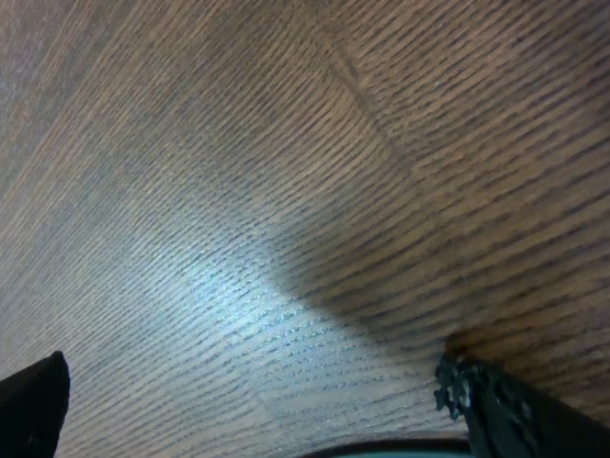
**Question:** Pixel (540, 317) vs pixel (3, 113): is the first one farther from the camera?
**Answer:** no

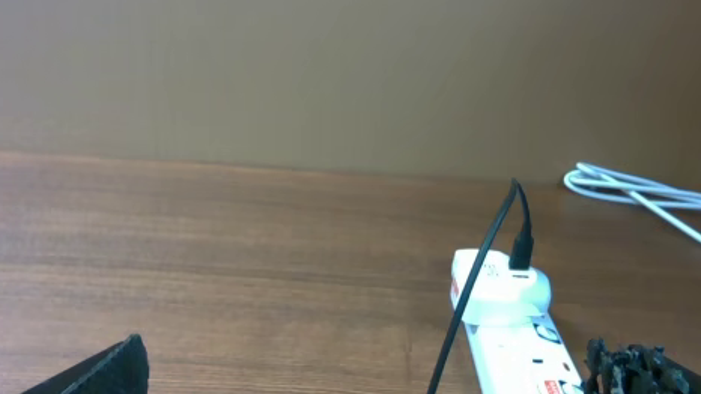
**Question:** Pixel (143, 361) vs pixel (277, 292): is the first one farther from the camera?
**Answer:** no

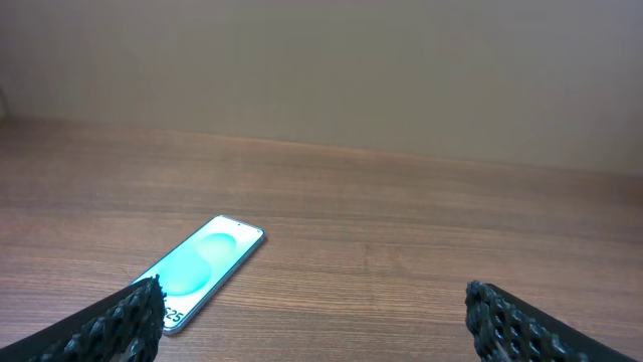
**Question:** Pixel (404, 278) vs pixel (545, 225): is the first one farther from the camera?
**Answer:** no

